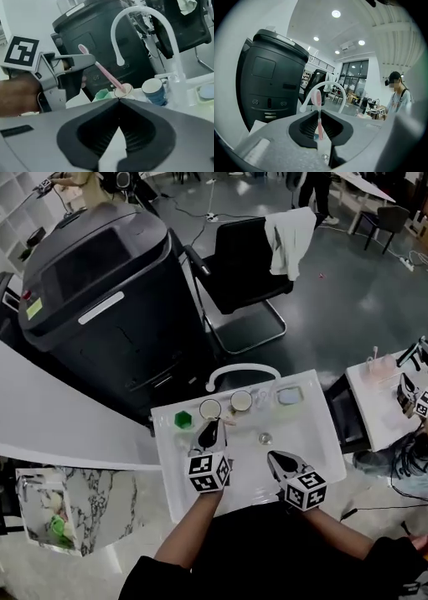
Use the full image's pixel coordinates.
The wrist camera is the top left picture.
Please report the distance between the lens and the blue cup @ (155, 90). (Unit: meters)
around 0.30 m
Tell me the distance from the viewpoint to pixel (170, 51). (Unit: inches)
around 26 in
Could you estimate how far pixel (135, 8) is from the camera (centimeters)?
around 19 cm
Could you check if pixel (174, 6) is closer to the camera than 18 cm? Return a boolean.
false
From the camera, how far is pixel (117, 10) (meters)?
around 0.47 m
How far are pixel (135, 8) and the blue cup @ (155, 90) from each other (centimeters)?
around 26 cm
